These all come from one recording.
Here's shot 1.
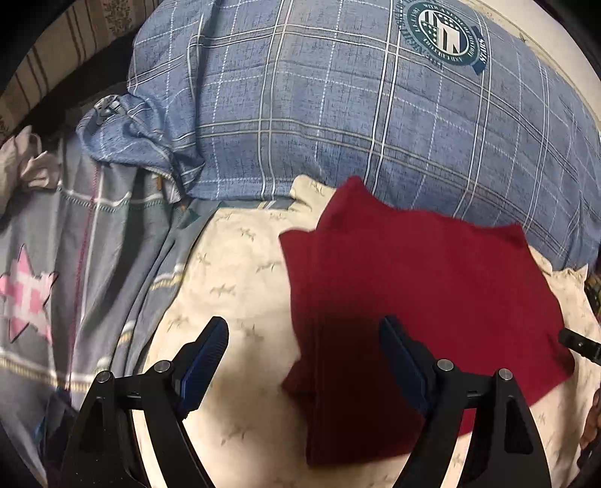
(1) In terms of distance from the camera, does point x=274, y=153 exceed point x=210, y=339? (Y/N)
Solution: Y
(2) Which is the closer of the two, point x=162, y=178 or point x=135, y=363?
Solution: It's point x=135, y=363.
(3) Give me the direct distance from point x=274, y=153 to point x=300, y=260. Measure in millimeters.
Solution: roughly 167 mm
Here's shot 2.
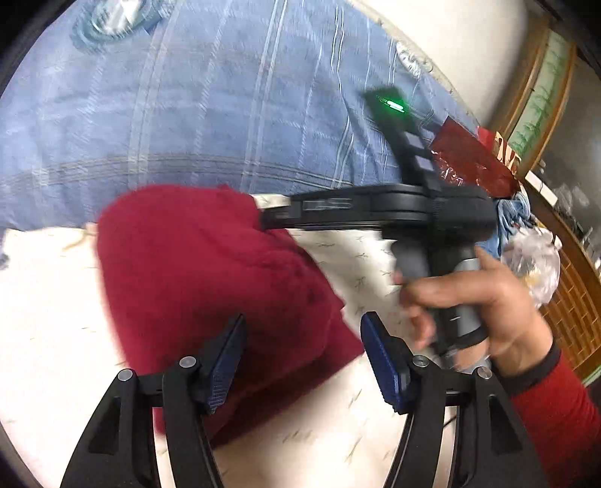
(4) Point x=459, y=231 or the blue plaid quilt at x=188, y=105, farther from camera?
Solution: The blue plaid quilt at x=188, y=105, by depth.
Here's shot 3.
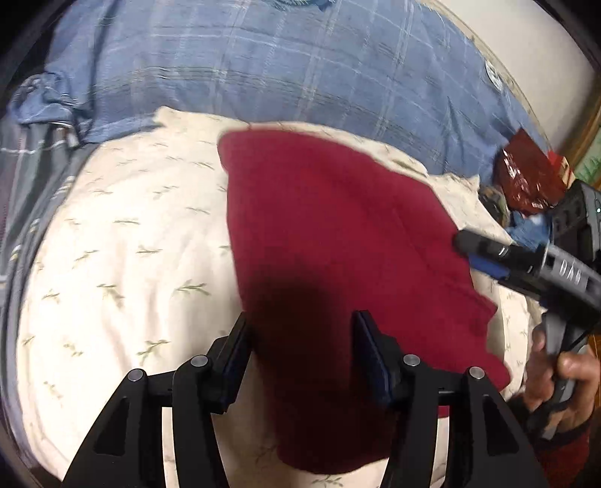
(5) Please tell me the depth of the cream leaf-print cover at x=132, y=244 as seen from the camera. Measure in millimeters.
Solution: About 142 mm from the camera.
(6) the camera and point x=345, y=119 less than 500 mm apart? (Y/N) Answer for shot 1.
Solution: Y
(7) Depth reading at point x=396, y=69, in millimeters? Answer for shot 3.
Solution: 283 mm or so.
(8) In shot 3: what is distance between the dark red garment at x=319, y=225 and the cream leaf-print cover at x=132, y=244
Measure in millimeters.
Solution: About 142 mm.
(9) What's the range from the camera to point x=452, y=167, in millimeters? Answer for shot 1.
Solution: The camera is 252 mm from point x=452, y=167.
